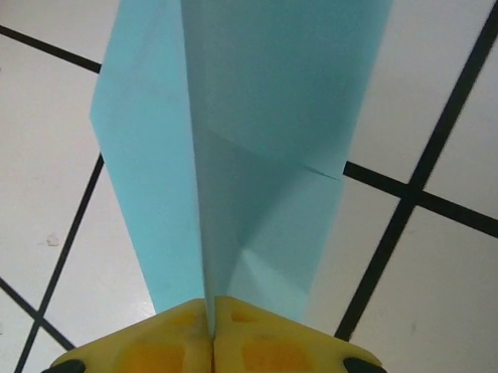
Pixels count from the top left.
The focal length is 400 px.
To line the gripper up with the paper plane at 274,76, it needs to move 1.9 centimeters right.
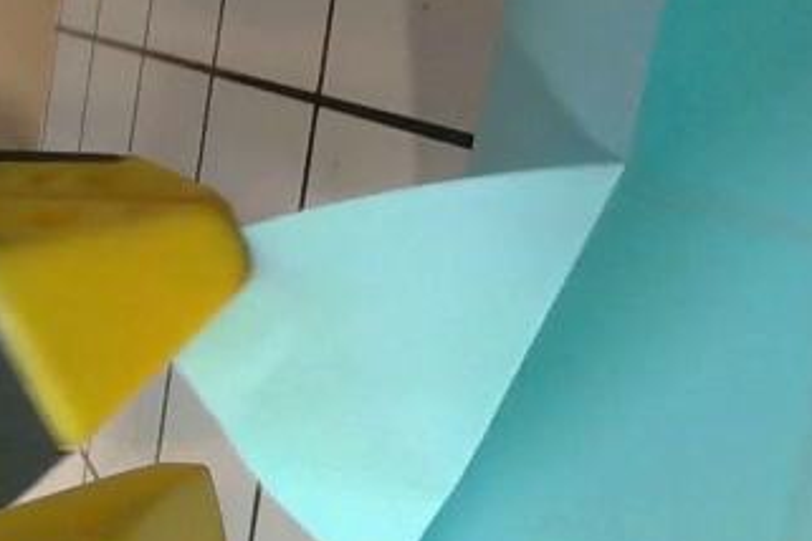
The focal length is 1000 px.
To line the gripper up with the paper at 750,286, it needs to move 3.3 centimeters right.
